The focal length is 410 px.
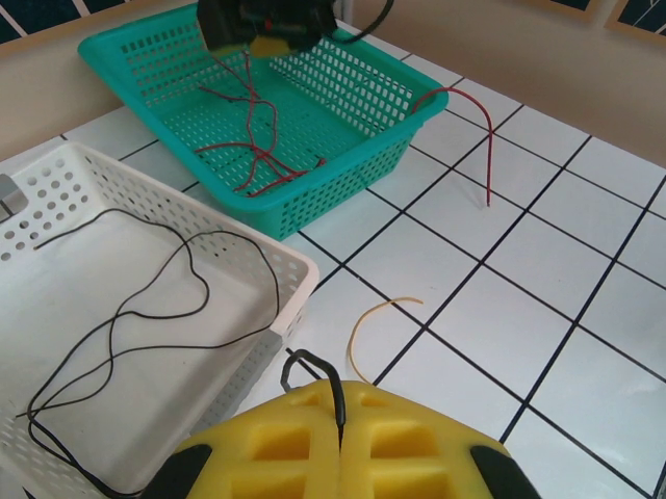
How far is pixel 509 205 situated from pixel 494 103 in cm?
20.5

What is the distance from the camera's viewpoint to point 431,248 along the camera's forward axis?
1.399 ft

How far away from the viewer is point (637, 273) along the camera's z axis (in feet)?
1.359

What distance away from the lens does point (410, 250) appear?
0.425 metres

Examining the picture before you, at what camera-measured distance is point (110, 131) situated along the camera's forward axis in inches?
20.79

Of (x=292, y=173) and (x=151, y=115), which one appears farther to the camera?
(x=292, y=173)

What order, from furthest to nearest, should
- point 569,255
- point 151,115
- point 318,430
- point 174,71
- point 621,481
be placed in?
point 174,71 → point 569,255 → point 151,115 → point 621,481 → point 318,430

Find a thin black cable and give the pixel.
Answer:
(316, 362)

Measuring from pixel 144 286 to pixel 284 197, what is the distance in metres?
0.172

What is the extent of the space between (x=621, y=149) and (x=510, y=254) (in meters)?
0.327

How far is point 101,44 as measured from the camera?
1.523 ft

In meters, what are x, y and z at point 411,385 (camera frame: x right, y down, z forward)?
(0.067, 0.110, 0.340)

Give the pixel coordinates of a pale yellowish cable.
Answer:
(355, 331)

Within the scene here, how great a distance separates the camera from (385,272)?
0.407 meters

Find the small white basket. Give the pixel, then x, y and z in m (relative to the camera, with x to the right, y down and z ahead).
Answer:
[297,272], at (-0.027, 0.017, 0.324)

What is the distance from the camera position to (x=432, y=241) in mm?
432

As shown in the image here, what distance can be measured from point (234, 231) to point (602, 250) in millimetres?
378

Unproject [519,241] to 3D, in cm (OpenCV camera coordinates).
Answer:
(20.0, -1.1, 43.5)

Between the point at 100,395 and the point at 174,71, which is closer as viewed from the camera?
the point at 100,395

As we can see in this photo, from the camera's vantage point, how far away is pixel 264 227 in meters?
0.364
